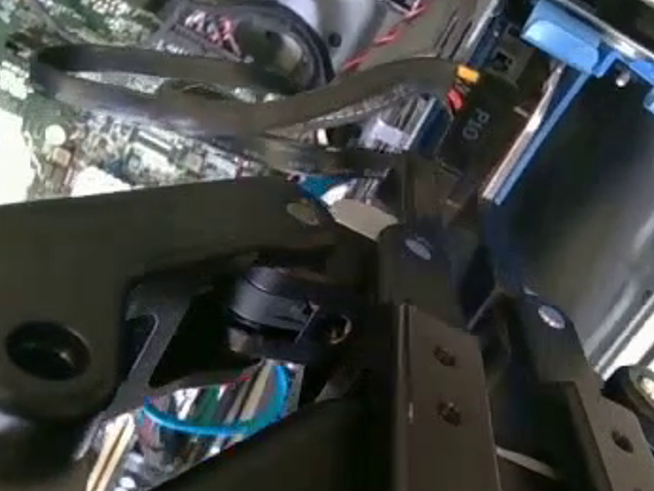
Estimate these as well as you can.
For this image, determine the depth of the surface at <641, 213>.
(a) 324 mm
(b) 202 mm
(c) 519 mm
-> b
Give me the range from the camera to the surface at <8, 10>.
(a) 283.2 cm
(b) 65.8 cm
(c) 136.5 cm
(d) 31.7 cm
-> d
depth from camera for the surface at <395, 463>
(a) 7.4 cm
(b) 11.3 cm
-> a
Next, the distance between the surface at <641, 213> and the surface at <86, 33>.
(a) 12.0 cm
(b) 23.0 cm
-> b
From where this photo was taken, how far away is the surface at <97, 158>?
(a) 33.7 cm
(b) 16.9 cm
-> a
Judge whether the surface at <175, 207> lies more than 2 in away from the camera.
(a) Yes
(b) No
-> a
